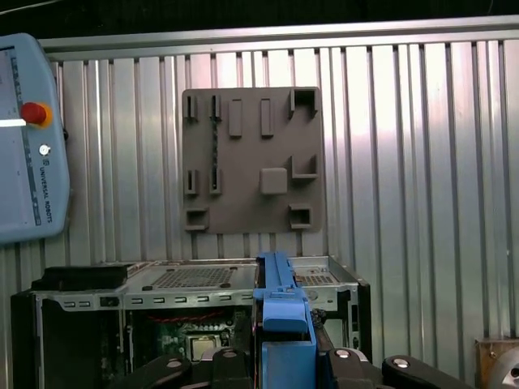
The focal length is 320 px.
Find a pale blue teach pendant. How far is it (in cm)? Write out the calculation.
Location: (28, 138)
Edges: (34, 39), (34, 239)
Size in the image = 239 - 39 = 200 px
Physical size ≈ 28.7 cm
Distance = focal length × physical size / size in the image = 320 × 28.7 / 200 = 45.9 cm
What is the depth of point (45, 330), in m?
0.330
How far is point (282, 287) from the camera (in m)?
0.162
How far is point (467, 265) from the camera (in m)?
0.480
